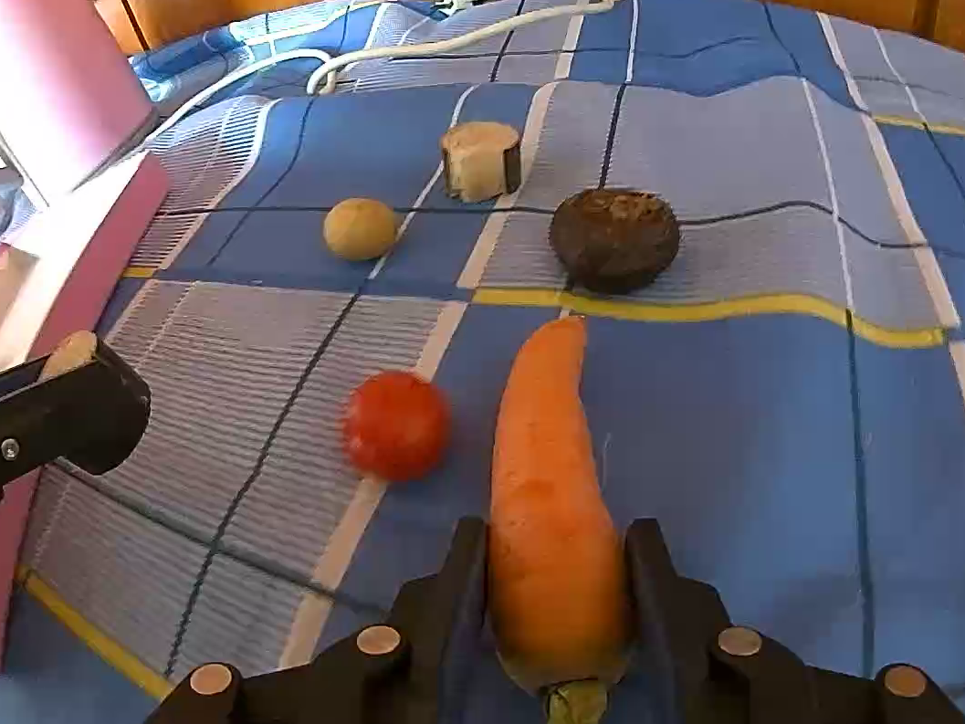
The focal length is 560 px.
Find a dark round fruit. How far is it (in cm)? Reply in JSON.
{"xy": [612, 238], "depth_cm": 17.0}
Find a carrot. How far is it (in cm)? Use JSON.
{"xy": [556, 555], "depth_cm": 10.4}
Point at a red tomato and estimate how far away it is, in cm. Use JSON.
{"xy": [398, 424], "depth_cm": 13.8}
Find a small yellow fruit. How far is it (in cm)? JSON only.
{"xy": [358, 225], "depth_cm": 19.8}
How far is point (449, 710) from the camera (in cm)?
7.1
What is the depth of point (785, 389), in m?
0.150
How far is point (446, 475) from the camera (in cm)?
14.9
